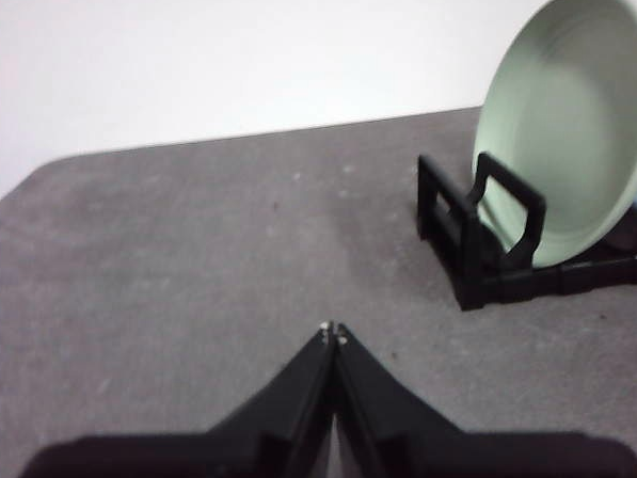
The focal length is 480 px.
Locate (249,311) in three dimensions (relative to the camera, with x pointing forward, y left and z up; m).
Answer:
(0.368, 0.052, -0.055)

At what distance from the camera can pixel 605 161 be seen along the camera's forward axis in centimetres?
32.0

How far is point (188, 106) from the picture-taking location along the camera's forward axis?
2.384ft

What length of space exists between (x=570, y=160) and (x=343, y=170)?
0.281 m

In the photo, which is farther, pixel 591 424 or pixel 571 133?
pixel 571 133

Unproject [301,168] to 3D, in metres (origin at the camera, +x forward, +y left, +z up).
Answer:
(0.608, 0.021, 0.089)

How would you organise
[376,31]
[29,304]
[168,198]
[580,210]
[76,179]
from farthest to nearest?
[376,31], [76,179], [168,198], [29,304], [580,210]

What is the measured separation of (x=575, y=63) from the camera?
1.176 feet

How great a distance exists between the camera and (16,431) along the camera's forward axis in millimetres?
291

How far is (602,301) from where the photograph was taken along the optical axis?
337 millimetres

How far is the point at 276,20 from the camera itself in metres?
0.683

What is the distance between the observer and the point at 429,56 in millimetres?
723

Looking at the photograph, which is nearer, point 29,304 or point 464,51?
point 29,304

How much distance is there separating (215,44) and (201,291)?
0.434 meters

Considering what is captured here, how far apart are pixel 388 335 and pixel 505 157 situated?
206 millimetres

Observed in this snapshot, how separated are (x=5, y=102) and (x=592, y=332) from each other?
774 mm

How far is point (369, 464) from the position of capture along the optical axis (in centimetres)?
8.0
